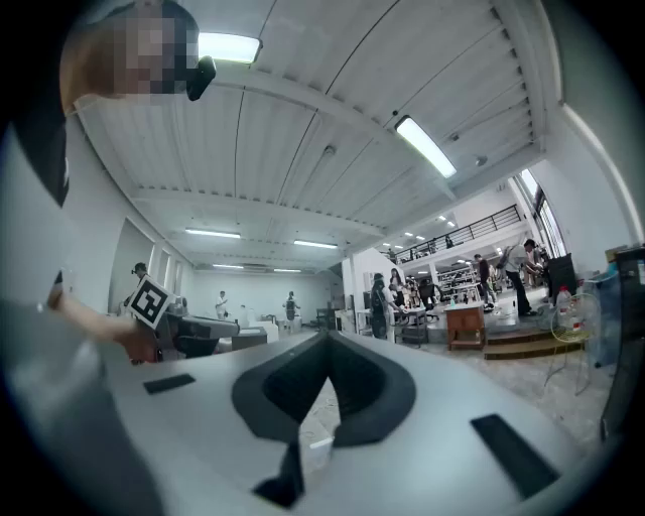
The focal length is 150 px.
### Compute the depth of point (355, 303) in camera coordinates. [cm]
467.9 cm

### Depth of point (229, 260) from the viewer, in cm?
492.2 cm

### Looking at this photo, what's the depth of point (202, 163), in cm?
150.9 cm

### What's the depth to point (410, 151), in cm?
159.4 cm

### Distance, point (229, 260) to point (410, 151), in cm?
593.5 cm

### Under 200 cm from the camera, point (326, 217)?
no

